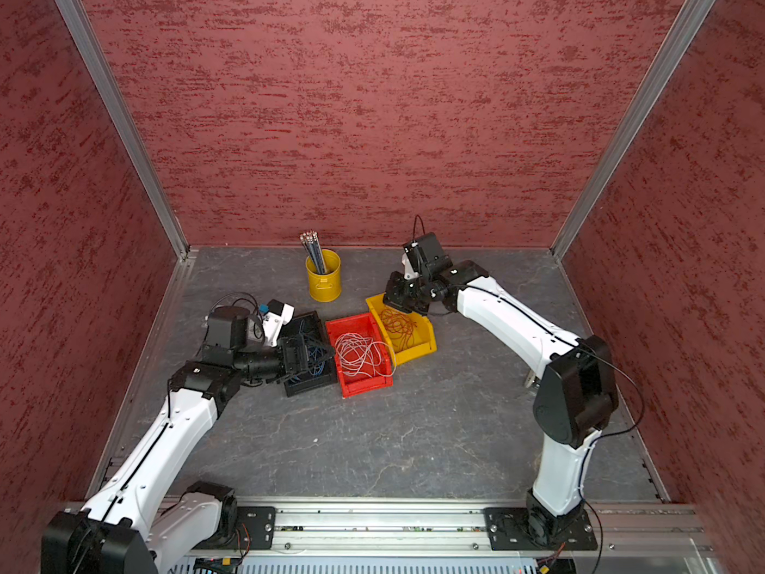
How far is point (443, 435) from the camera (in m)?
0.87
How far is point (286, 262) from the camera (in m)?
1.21
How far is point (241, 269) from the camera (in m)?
1.19
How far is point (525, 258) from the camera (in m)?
1.21
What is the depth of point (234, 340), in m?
0.63
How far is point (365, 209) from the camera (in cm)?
116.2
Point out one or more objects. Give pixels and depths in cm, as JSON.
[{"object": "blue cable", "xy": [314, 354], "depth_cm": 94.9}, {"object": "red plastic bin", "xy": [364, 362], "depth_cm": 97.2}, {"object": "yellow metal cup", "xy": [327, 287], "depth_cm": 104.4}, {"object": "black plastic bin", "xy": [320, 360], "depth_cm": 69.7}, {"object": "bundle of metal rods", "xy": [310, 239], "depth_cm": 100.7}, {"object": "white cable tangle", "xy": [376, 419], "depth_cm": 89.8}]
